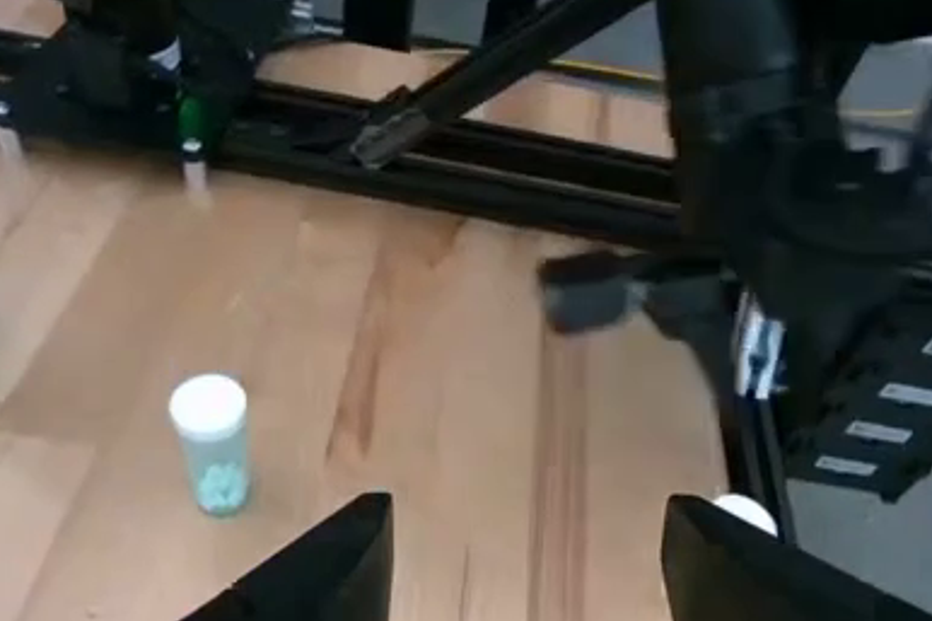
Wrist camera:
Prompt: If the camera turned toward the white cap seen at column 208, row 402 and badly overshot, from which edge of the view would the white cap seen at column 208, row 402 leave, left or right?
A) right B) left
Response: A)

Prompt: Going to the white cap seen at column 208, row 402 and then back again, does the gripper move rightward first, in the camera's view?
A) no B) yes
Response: A)

